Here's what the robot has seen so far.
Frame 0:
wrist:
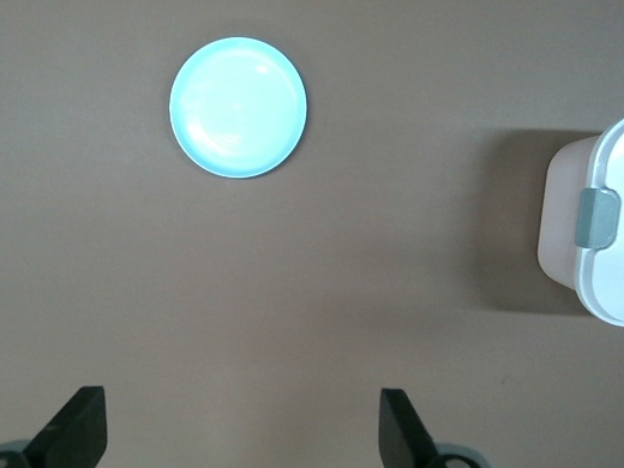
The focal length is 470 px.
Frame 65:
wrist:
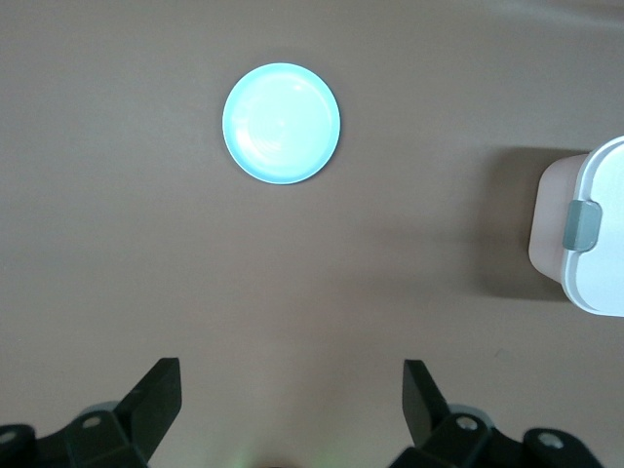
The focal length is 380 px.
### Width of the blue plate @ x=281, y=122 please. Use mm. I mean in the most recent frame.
186 millimeters

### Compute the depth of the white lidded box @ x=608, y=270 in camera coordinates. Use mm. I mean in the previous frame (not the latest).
503 millimeters

